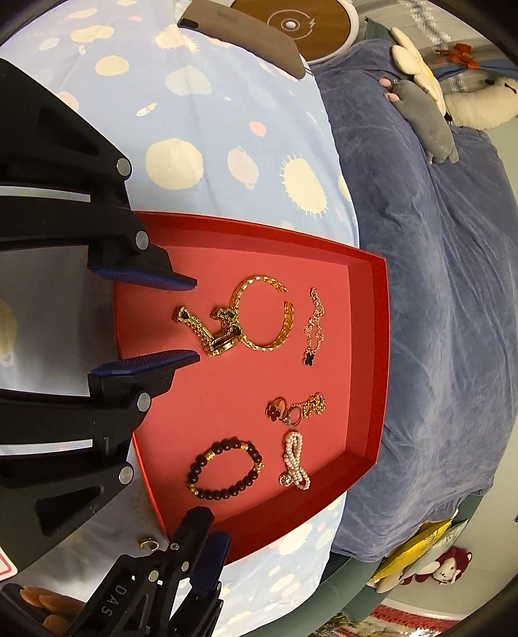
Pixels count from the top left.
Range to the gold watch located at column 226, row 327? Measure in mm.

171 millimetres

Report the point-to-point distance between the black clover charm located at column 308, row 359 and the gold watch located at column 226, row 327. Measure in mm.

93 millimetres

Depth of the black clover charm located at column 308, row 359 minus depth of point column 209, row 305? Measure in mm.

56 millimetres

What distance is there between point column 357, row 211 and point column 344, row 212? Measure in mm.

474 millimetres

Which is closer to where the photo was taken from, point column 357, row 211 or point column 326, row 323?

Point column 326, row 323

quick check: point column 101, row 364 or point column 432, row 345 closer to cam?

Point column 101, row 364

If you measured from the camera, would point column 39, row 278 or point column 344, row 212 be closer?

Point column 39, row 278

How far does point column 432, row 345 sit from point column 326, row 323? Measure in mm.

557 millimetres

